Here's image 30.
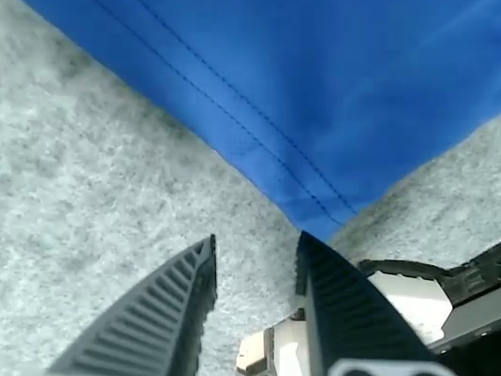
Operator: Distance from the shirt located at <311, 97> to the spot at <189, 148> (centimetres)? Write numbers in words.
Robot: four centimetres
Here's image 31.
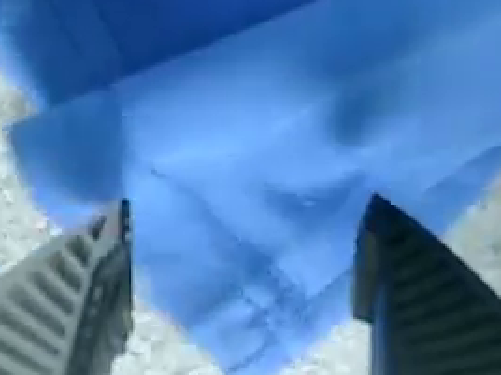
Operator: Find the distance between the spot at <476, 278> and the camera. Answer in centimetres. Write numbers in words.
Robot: eleven centimetres
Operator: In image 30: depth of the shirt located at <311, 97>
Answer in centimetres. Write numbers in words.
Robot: thirteen centimetres
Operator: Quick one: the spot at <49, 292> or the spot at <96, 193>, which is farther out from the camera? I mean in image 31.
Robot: the spot at <96, 193>
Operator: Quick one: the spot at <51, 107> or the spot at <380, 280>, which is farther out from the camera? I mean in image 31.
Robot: the spot at <51, 107>
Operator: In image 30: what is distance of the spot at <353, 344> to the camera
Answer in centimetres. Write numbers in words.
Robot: nine centimetres
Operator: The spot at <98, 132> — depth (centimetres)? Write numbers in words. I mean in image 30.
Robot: twelve centimetres
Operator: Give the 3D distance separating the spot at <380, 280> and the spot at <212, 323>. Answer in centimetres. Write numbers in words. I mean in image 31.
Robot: eight centimetres
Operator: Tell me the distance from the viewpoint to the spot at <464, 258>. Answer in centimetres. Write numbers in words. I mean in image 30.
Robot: twenty-two centimetres
